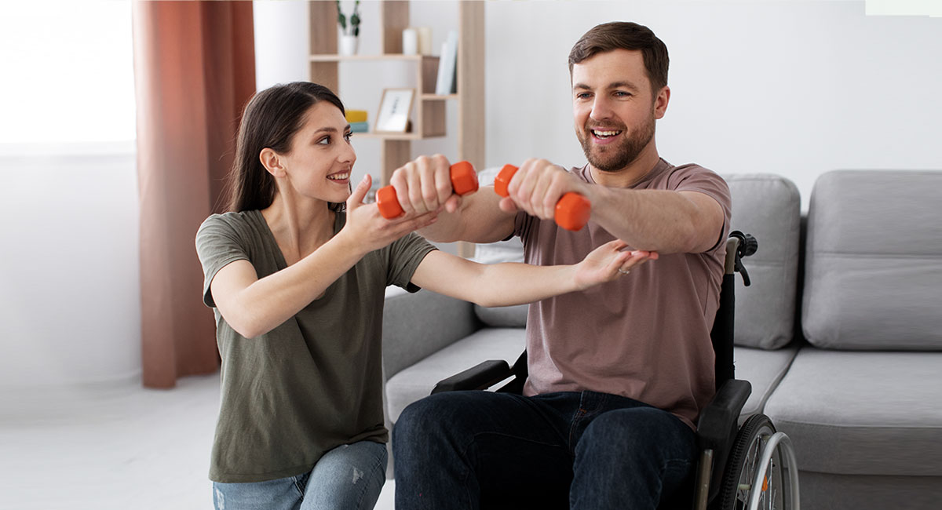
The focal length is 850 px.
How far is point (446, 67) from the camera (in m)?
3.56
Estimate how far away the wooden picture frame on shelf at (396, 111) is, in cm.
373.8
